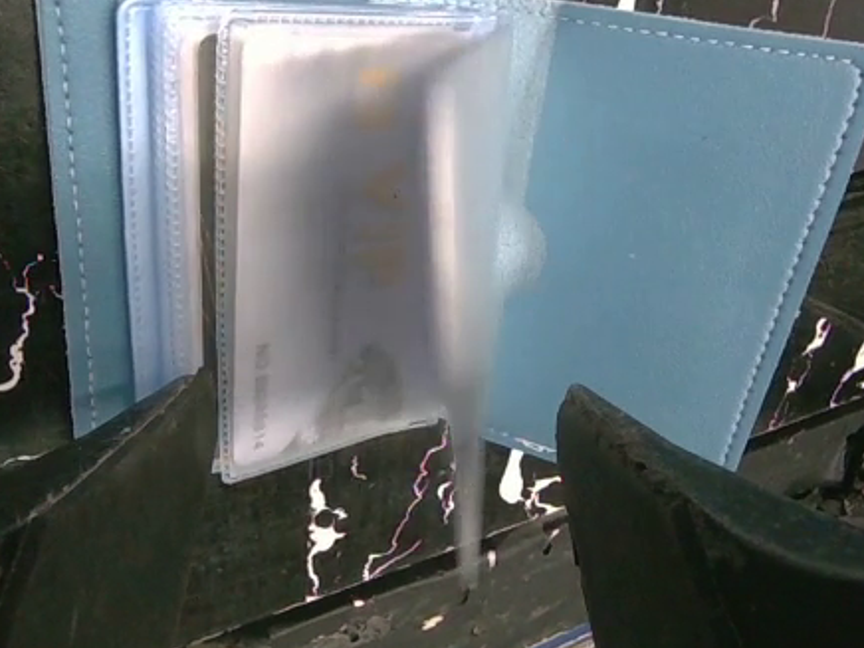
- Figure out whether the open card holder at (686,213) lies left or right of the hand.
= right
- how far in front of the tool tip is the open card holder at (686,213), along the approach
Give it in mm.
= 30
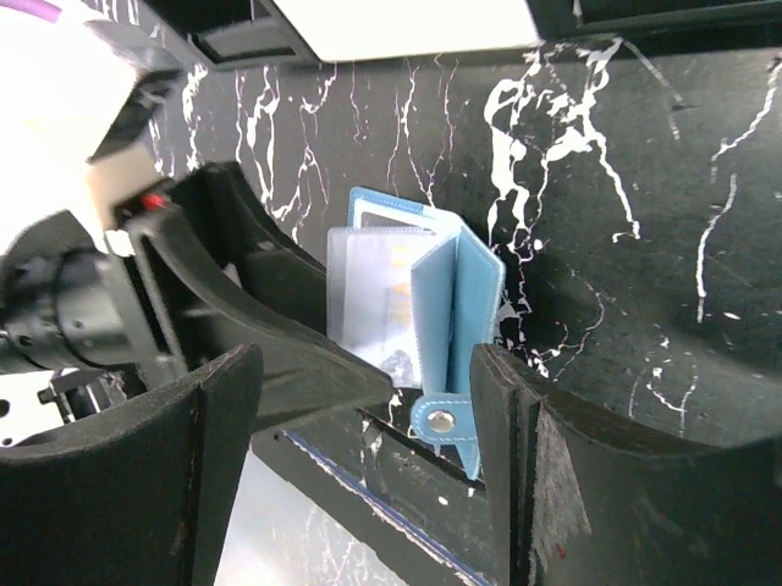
- Figure out whether the holder at (455,311) lies left or right of the hand.
= right
- how far in front of the tool tip is the holder at (455,311), along the approach
Give it in mm.
= 51
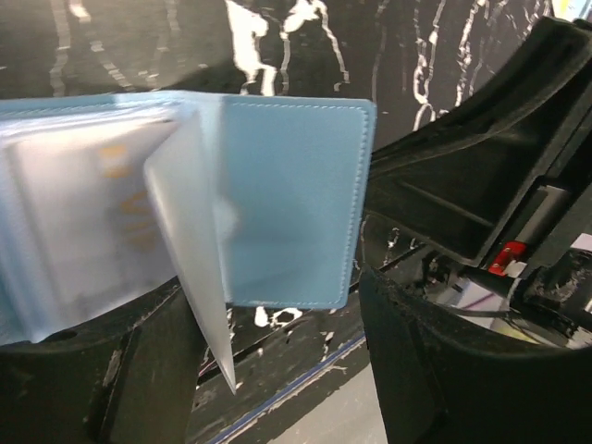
- Figure out whether the small red tag at (507,259) lies left or right of the hand.
= right
- how far in front of the tool tip is the small red tag at (507,259), along the approach
Give it in mm.
= 13
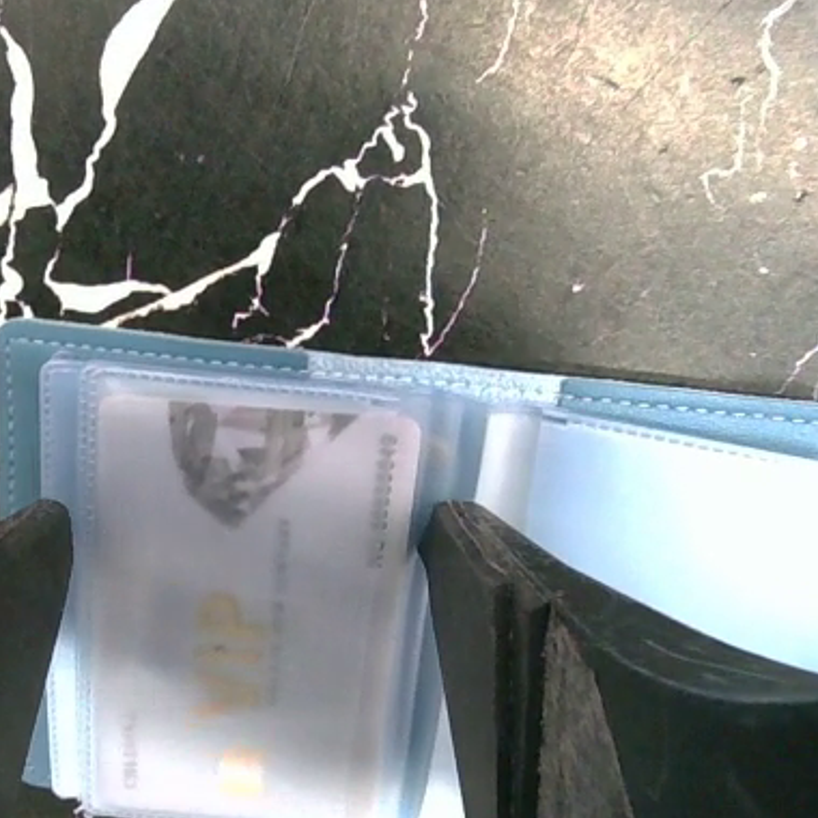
- Figure out whether the card holder at (681,543) lies left or right of the hand.
= right
